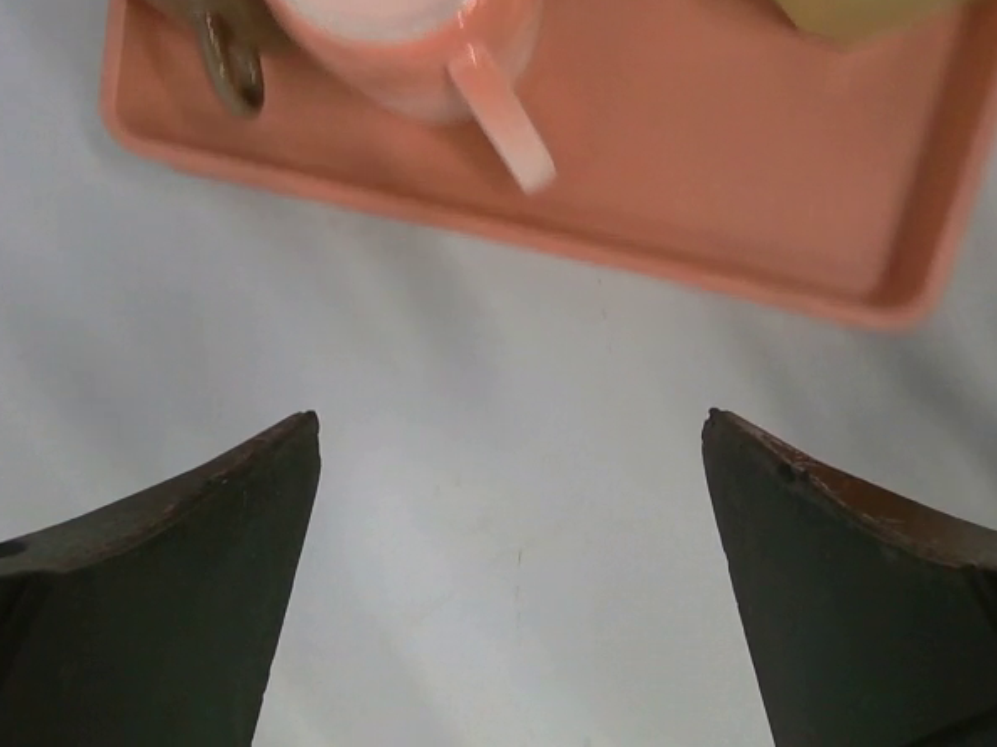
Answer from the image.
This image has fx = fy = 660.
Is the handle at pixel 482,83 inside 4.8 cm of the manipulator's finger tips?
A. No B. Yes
A
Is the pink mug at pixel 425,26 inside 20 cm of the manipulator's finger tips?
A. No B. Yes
B
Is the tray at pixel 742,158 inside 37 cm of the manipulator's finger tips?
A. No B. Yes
B
